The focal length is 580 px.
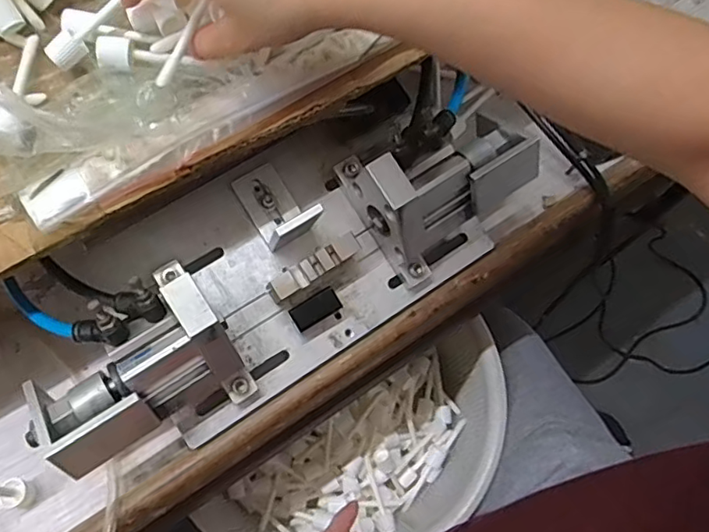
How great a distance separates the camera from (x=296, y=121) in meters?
0.369

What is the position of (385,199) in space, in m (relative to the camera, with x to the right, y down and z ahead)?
(0.021, -0.045, 0.392)

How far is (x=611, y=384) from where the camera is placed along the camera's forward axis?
113.2 centimetres

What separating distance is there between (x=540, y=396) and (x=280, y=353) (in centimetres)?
32.8

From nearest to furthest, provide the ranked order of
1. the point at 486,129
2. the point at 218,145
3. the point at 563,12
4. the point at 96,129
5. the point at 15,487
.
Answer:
the point at 563,12 < the point at 96,129 < the point at 218,145 < the point at 15,487 < the point at 486,129

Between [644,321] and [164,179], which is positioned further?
[644,321]

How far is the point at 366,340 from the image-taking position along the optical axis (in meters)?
0.445

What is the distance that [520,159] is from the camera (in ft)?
1.457

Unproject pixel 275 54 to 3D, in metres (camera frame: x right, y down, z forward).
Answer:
(-0.051, -0.136, 0.371)

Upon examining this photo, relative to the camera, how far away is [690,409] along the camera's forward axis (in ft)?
3.436

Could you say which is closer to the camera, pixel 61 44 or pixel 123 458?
pixel 61 44

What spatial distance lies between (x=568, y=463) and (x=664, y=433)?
0.659 metres

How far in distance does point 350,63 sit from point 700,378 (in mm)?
935

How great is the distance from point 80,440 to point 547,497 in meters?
0.287

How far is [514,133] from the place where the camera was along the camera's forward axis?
1.456 ft

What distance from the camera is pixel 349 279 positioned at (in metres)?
0.447

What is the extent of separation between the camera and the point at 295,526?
62.6 centimetres

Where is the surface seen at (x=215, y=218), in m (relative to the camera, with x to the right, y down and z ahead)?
(-0.104, -0.035, 0.427)

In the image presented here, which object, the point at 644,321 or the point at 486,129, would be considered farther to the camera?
the point at 644,321

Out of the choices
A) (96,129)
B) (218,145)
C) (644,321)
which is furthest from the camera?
(644,321)

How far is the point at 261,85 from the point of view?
1.157 feet

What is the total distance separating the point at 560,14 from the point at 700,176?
103 millimetres

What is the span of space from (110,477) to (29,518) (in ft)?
0.208
